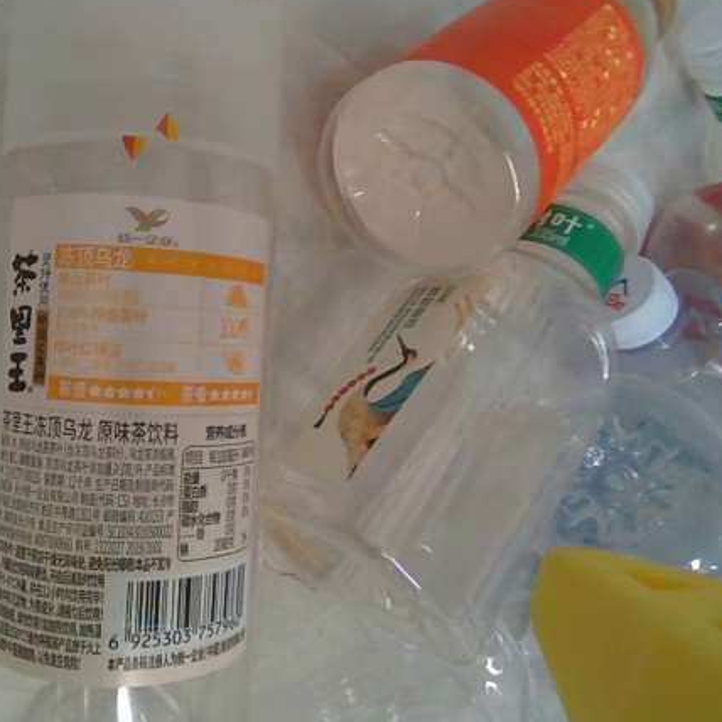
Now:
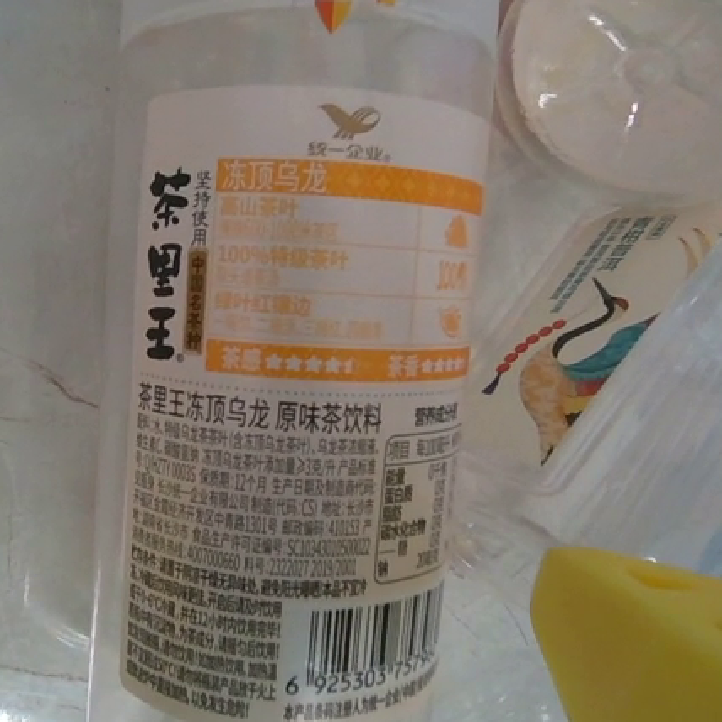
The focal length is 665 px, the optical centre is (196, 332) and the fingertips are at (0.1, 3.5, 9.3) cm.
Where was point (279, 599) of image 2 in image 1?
[102, 572]
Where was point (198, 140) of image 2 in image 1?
[44, 231]
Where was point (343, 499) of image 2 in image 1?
[149, 494]
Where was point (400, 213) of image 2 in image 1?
[188, 283]
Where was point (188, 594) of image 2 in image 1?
[35, 573]
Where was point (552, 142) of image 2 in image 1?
[366, 228]
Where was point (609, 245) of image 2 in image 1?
[411, 309]
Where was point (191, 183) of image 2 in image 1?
[38, 261]
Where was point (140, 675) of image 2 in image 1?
[1, 644]
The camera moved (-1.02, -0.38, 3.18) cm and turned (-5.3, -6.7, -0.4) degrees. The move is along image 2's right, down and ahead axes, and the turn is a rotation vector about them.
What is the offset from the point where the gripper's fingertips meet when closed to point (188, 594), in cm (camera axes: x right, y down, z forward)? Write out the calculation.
In image 1: (35, 573)
Lens distortion: small
Corrected for the turn = (35, 573) rotated by (5.3, 6.7, 0.4) degrees = (117, 500)
Disparity in y = 500 - 594 = -94 px
Pixels from centre = 500 - 332 = 168 px
Depth = (focal length * move down - pixels from centre * move ahead) / disparity = (665 * (-0.38) - 168 * 3.18) / (-94) = (-252.7 - 534.24) / (-94) = -786.94 / (-94) = 8.4 cm
Right of the camera = (x - centre x) * depth / focal length = (188 - 196) * 8.4 / 665 = -0.1 cm
Down from the camera = (y - centre y) * depth / focal length = (594 - 332) * 8.4 / 665 = 3.3 cm
Offset = (right, down, depth) - fingertips = (-0.1, 3.3, 8.4) - (0.1, 3.5, 9.3) = (-0.2, -0.2, -0.9) cm
If I closed now, would that point be between the fingertips? yes
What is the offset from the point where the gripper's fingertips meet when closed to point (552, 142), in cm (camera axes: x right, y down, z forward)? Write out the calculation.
In image 1: (366, 228)
Lens distortion: small
Corrected for the turn = (366, 228) rotated by (5.3, 6.7, 0.4) degrees = (457, 160)
Disparity in x = 457 - 552 = -95 px
Pixels from centre = 457 - 196 = 261 px
Depth = (focal length * move right - pixels from centre * move ahead) / disparity = (665 * (-1.02) - 261 * 3.18) / (-95) = (-678.3 - 829.98) / (-95) = -1508.28 / (-95) = 15.9 cm
Right of the camera = (x - centre x) * depth / focal length = (552 - 196) * 15.9 / 665 = 8.5 cm
Down from the camera = (y - centre y) * depth / focal length = (142 - 332) * 15.9 / 665 = -4.5 cm
Offset = (right, down, depth) - fingertips = (8.5, -4.5, 15.9) - (0.1, 3.5, 9.3) = (8.4, -8.0, 6.6) cm
If I closed now, would that point be between the fingertips? no
